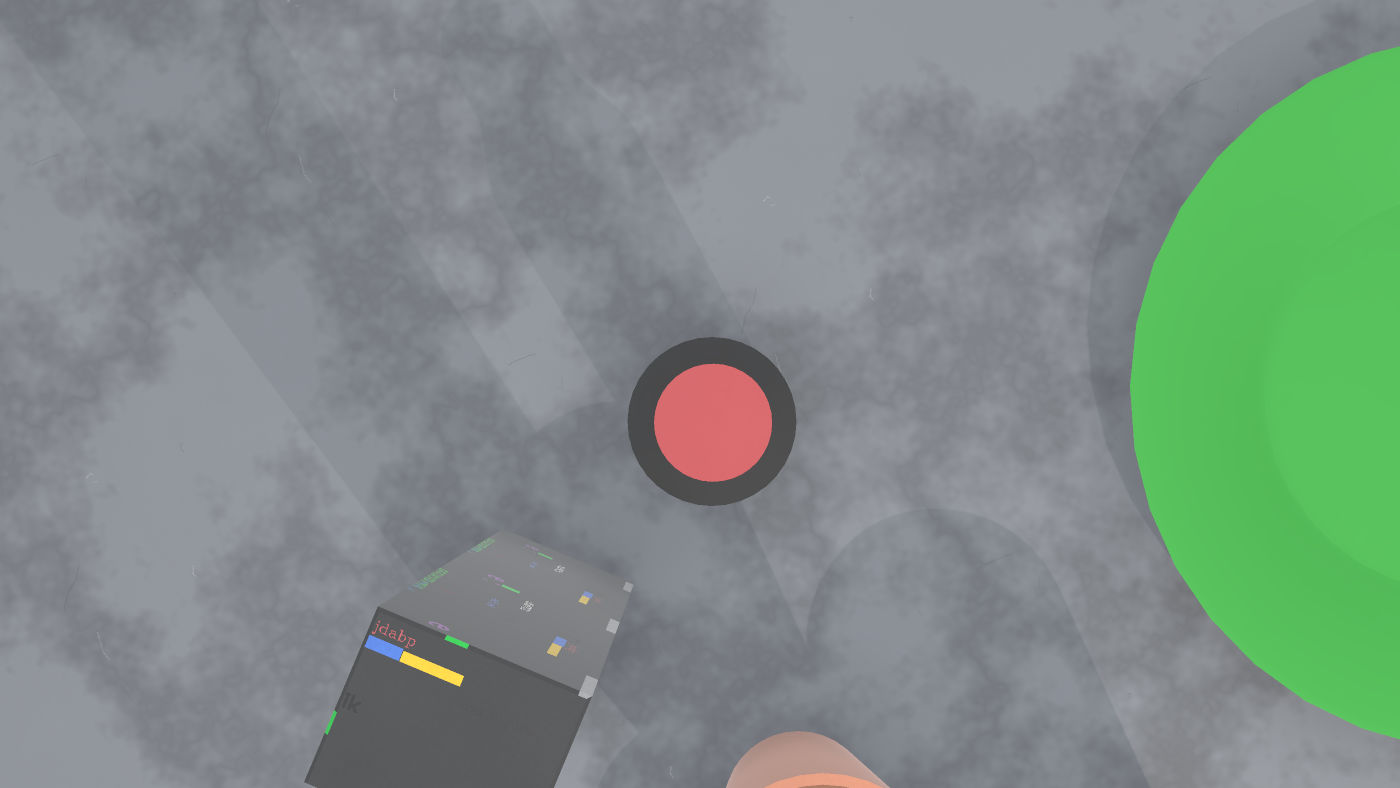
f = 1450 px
Looking at this photo, what's the depth of the bottle @ (711, 421)?
A. 17.8 cm B. 36.8 cm C. 25.6 cm
B
how far the bottle @ (711, 421) from the box @ (475, 673)
A. 10.5 cm B. 17.5 cm C. 6.3 cm
A
What's the distance from my viewpoint to the box @ (475, 673)?
A. 14.9 cm B. 28.7 cm
B
So how far away from us is the spot at (417, 67) in this picture?
A. 10.9 cm B. 22.8 cm C. 99.1 cm D. 47.5 cm
D
Checking: how far is the spot at (775, 234) from my camera right now?
A. 85.0 cm B. 47.4 cm C. 152.1 cm D. 26.5 cm
B
Quick sanity check: the spot at (507, 523) more than 20 cm out from the camera?
A. Yes B. No
A
